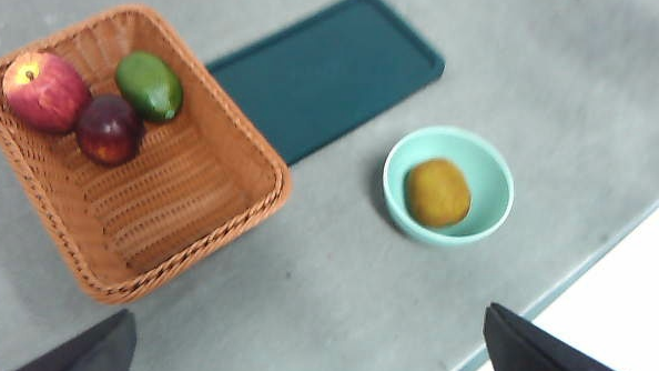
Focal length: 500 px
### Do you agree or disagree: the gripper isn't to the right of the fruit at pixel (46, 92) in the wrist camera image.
disagree

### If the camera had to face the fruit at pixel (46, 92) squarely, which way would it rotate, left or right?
left

